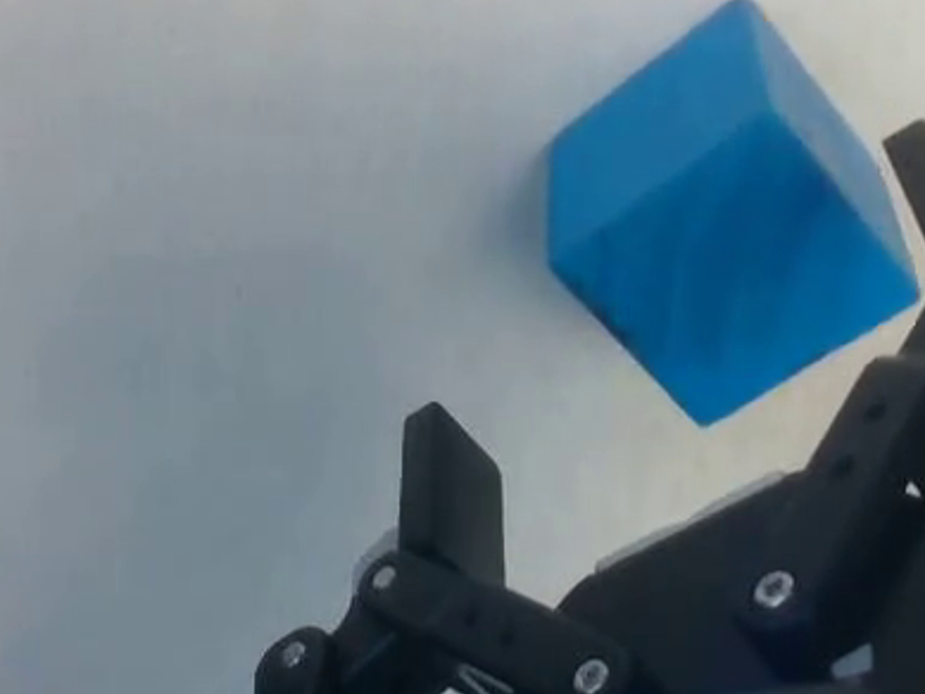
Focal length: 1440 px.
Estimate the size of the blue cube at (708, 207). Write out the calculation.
Actual size ≈ 6.7 cm
Edges: (618, 90), (823, 355)
Apparent size = √((823 - 618)² + (355 - 90)²) = 335 px
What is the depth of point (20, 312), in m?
0.334
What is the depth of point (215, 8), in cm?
28.6
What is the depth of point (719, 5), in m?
0.281
